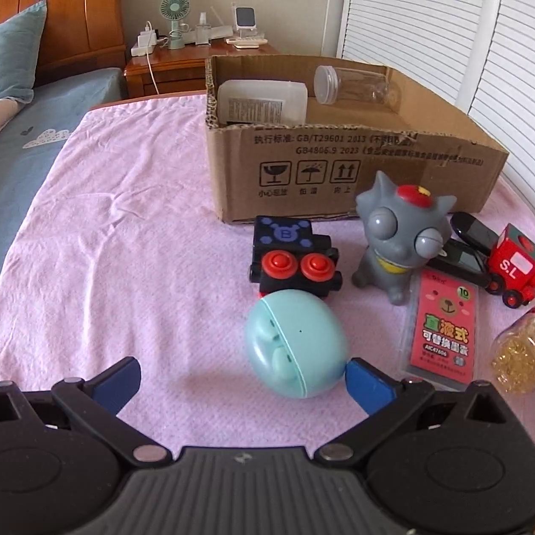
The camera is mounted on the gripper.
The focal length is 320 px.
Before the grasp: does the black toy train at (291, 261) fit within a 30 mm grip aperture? no
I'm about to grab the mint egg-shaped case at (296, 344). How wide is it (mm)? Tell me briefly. The mint egg-shaped case at (296, 344): about 48 mm.
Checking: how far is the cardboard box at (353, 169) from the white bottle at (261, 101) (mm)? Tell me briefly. approx 121 mm
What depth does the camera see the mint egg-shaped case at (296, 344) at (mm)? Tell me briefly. I'd say 141 mm.
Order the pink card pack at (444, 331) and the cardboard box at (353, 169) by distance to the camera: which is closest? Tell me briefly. The pink card pack.
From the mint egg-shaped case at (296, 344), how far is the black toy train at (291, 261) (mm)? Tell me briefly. Straight line: 48 mm.
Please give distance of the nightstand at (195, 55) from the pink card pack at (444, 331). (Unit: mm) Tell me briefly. Looks like 937 mm.
